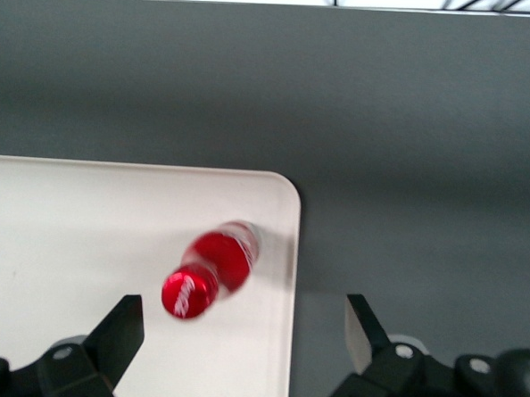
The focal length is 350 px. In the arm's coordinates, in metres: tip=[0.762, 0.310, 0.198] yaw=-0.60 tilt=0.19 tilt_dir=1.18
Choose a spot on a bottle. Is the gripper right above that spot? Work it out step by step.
Bottle: at (213, 271)
Spot straight below the gripper: (262, 244)
Offset right in the image ≈ -0.026 m
Offset up in the image ≈ -0.001 m
Image right, in the arm's axes = (cos(yaw), sin(yaw)) = (cos(-0.60), sin(-0.60)) = (0.825, -0.565)
Image up, in the arm's axes = (-sin(yaw), cos(yaw)) = (0.565, 0.825)
Move = offset right × image right + offset up × image up = -0.026 × (0.825, -0.565) + (-0.001) × (0.565, 0.825) = (-0.022, 0.014) m
Goal = tip + move = (0.762, 0.310) + (-0.022, 0.014) = (0.740, 0.324) m
Distance to move = √((-0.022)² + 0.014²) = 0.026 m
Lined up (within 0.02 m)? 0.026 ≥ 0.02, so no
